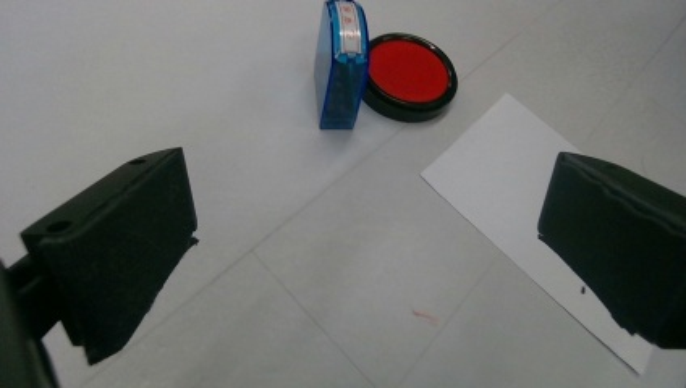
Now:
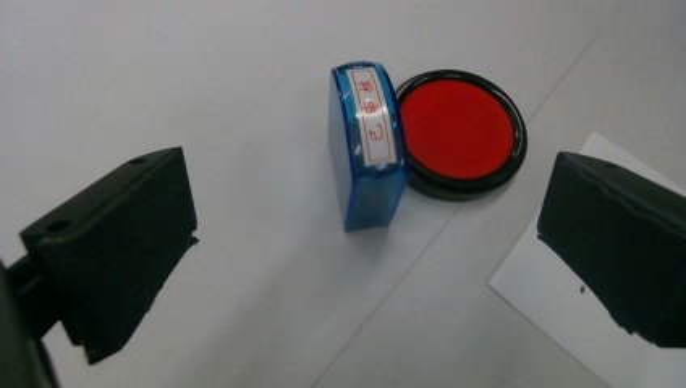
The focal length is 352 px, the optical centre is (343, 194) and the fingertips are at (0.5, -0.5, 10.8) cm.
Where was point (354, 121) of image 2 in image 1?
[338, 35]
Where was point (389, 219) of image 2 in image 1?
[352, 122]
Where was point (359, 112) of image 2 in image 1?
[342, 28]
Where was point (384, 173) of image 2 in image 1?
[352, 60]
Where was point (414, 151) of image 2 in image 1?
[376, 80]
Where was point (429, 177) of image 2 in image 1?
[384, 96]
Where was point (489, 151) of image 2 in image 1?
[429, 87]
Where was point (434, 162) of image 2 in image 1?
[389, 88]
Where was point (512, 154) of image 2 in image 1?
[445, 91]
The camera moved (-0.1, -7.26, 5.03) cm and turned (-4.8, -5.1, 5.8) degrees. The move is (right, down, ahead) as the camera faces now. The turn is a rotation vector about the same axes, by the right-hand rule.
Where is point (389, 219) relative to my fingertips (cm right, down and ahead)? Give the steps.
Match in image 1: (352, 122)
Lens distortion: small
Corrected for the turn = (352, 122) rotated by (4.8, 5.1, -5.8) degrees = (375, 88)
Parallax in y = 88 - 219 = -131 px
Pixels from centre = 88 - 194 = -106 px
Depth = (focal length · move down - pixels from centre · move ahead) / parallax = (352 · (-7.26) - (-106) · 5.03) / (-131) = (-2555.52 - (-533.18)) / (-131) = -2022.34 / (-131) = 15.4 cm
Right of the camera = (x - centre x) · depth / focal length = (389 - 343) · 15.4 / 352 = 2.0 cm
Down from the camera = (y - centre y) · depth / focal length = (219 - 194) · 15.4 / 352 = 1.1 cm
Offset = (right, down, depth) - fingertips = (2.0, 1.1, 15.4) - (0.5, -0.5, 10.8) = (1.5, 1.6, 4.6) cm
Between the fingers? no
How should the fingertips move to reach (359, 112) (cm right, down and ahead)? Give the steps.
Match in image 1: (342, 28)
Lens distortion: small
Corrected for the turn = (342, 28) rotated by (4.8, 5.1, -5.8) degrees = (355, -11)
Parallax in y = -11 - 112 = -123 px
Pixels from centre = -11 - 194 = -205 px
Depth = (focal length · move down - pixels from centre · move ahead) / parallax = (352 · (-7.26) - (-205) · 5.03) / (-123) = (-2555.52 - (-1031.15)) / (-123) = -1524.37 / (-123) = 12.4 cm
Right of the camera = (x - centre x) · depth / focal length = (359 - 343) · 12.4 / 352 = 0.6 cm
Down from the camera = (y - centre y) · depth / focal length = (112 - 194) · 12.4 / 352 = -2.9 cm
Offset = (right, down, depth) - fingertips = (0.6, -2.9, 12.4) - (0.5, -0.5, 10.8) = (0.1, -2.4, 1.6) cm
Between the fingers? no
